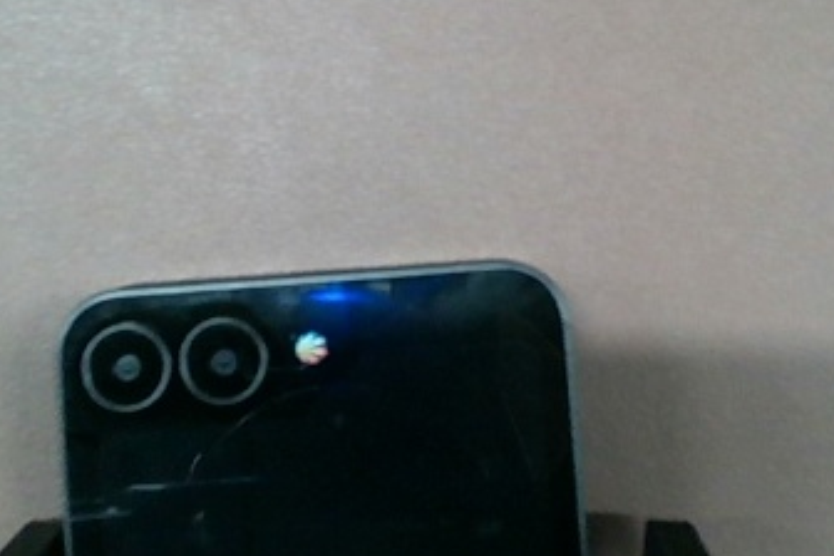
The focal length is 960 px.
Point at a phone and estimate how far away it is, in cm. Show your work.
Location: (326, 515)
Opposite edges: (67, 554), (582, 521)
Apparent size = sqrt((582 - 67)^2 + (554 - 521)^2) = 516 px
True size ≈ 7.2 cm
Depth = focal length * true size / apparent size = 960 * 7.2 / 516 = 13.4 cm
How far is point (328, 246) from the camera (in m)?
0.150
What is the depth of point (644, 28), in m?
0.155
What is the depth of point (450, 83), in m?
0.153
